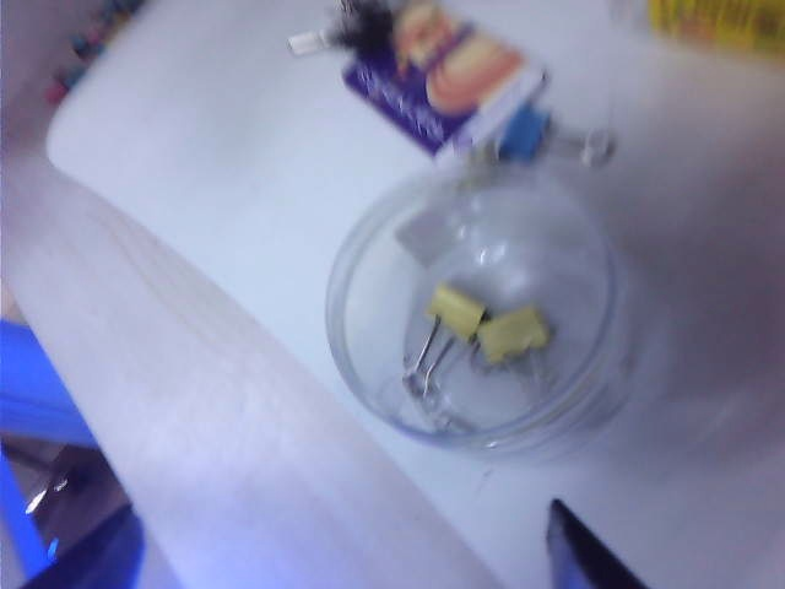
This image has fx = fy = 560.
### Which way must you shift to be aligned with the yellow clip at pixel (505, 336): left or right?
right

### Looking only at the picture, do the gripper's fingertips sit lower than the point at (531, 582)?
no

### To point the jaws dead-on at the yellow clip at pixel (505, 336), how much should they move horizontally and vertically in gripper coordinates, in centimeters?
right 5.0 cm, then down 5.2 cm

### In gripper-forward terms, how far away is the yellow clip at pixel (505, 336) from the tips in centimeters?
approx. 12.2 cm

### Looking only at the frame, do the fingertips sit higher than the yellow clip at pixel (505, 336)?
no

